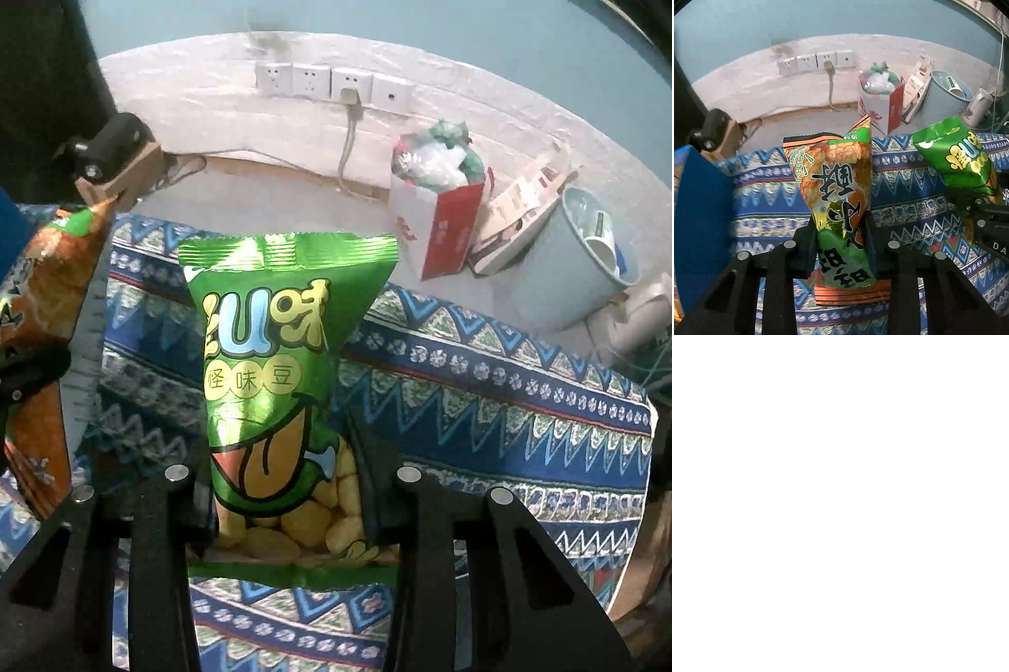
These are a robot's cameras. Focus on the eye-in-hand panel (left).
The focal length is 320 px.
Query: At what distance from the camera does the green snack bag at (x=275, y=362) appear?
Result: 8 centimeters
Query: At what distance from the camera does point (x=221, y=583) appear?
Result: 15 centimeters
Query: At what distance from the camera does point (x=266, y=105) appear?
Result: 60 centimeters
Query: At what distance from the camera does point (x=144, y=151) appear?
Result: 69 centimeters
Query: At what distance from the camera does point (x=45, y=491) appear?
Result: 9 centimeters
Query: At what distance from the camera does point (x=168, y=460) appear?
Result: 17 centimeters
